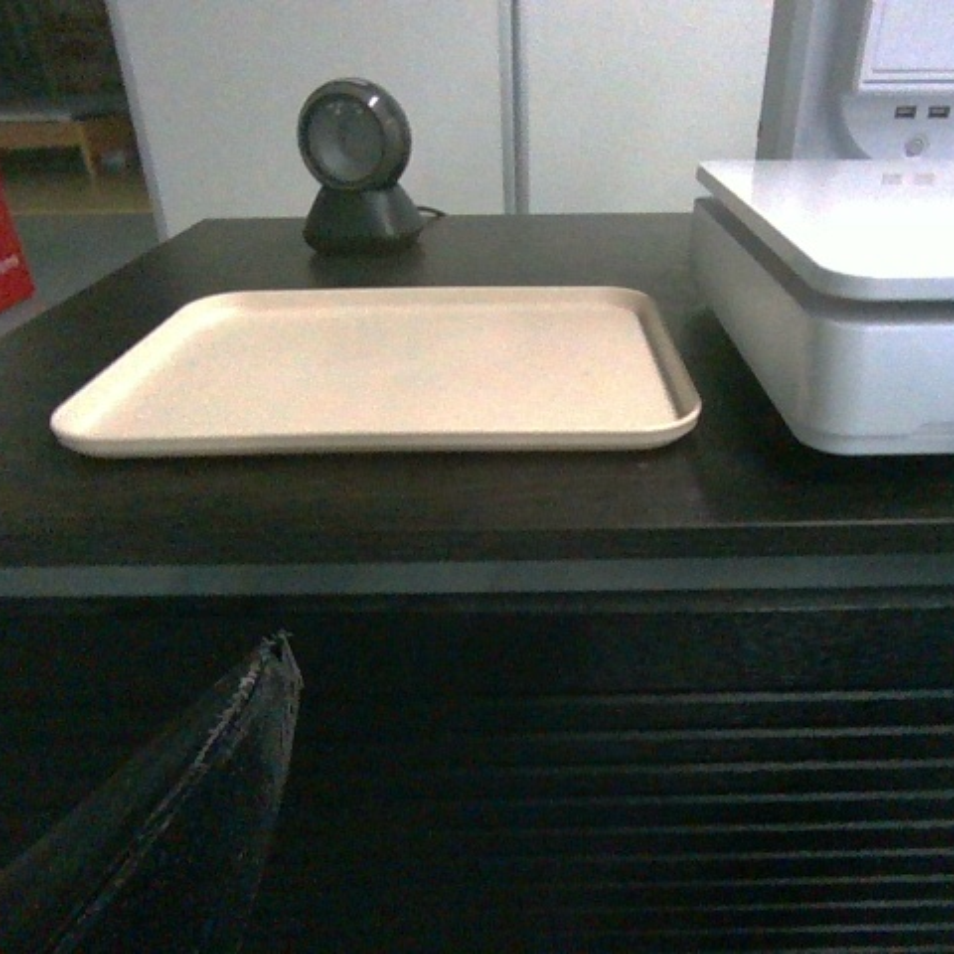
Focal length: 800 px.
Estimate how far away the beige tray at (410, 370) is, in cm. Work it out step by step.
Physical size ≈ 30.5 cm
Endpoints: (95, 375), (683, 366)
Size in the image = √((683 − 95)² + (375 − 366)²) = 588 px
Distance from the camera = focal length × physical size / size in the image = 800 × 30.5 / 588 = 41.5 cm
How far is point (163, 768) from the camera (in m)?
0.076
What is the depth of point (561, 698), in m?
0.338
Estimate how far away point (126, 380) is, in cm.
42.6
